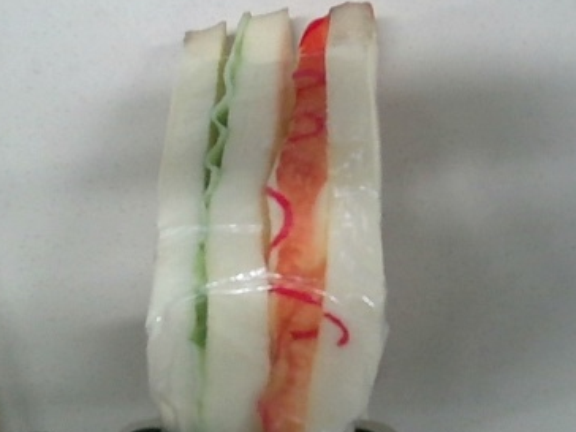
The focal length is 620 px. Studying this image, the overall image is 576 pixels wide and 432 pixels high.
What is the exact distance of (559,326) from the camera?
20.9 cm

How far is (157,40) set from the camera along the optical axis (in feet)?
0.594

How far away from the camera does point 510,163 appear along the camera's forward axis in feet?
0.628

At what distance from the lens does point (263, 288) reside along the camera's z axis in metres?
0.118

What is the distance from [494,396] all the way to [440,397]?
19mm

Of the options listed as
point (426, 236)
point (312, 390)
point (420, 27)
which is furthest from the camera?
point (426, 236)

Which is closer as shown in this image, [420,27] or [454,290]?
[420,27]

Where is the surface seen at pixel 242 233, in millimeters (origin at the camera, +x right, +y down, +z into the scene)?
(-9, 3, 124)

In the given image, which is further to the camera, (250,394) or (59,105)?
(59,105)

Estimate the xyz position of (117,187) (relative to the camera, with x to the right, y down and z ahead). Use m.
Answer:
(-0.053, -0.009, 0.195)

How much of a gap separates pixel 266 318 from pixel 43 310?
12.1 centimetres

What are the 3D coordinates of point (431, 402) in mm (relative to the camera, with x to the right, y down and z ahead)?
(51, 67, 218)

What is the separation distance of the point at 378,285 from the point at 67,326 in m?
0.129

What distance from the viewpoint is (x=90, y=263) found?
0.665 ft

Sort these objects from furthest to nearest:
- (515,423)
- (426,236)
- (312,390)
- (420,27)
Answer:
(515,423), (426,236), (420,27), (312,390)

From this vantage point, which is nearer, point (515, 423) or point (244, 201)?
point (244, 201)

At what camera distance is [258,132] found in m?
0.138

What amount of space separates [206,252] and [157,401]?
0.096 ft

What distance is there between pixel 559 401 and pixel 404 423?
57 millimetres

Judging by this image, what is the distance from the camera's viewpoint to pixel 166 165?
5.41 inches

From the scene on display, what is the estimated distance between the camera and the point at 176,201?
0.132 meters

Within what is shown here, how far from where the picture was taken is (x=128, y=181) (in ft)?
0.637
